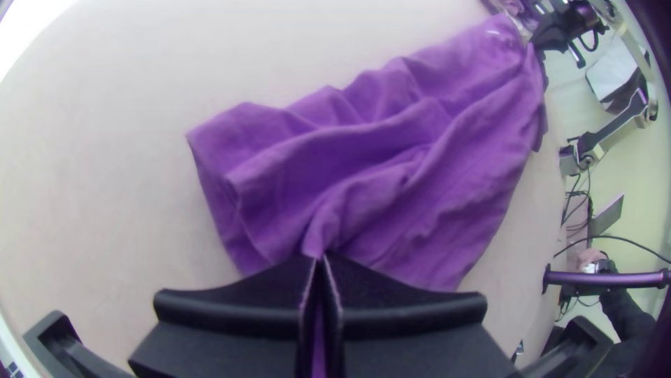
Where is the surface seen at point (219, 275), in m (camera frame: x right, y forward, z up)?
(-0.056, 0.121, -0.046)

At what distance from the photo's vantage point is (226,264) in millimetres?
124

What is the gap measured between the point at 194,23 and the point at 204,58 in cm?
3.7

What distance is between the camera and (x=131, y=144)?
0.108 metres

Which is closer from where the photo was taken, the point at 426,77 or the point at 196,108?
the point at 196,108

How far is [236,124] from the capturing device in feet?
0.366

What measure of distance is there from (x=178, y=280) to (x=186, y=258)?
0.047 ft

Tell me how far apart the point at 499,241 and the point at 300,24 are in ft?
0.980

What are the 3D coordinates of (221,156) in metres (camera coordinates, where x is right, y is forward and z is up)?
(-0.047, 0.109, 0.018)

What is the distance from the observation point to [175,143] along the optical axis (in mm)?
119

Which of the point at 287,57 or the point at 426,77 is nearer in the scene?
the point at 287,57

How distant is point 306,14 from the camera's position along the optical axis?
0.156 metres

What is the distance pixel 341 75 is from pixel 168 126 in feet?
0.401

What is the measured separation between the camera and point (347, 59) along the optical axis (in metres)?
0.164

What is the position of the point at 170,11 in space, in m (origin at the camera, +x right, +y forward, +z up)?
(-0.113, 0.117, 0.138)

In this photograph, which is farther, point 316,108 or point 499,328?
point 499,328

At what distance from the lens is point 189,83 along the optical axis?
4.84 inches

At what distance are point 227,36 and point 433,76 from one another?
6.53 inches

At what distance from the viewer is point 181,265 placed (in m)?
0.114

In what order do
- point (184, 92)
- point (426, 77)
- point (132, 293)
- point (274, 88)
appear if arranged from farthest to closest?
point (426, 77), point (274, 88), point (184, 92), point (132, 293)

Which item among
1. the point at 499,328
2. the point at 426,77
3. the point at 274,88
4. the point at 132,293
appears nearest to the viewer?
the point at 132,293

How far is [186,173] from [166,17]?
0.127 meters

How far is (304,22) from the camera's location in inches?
6.10
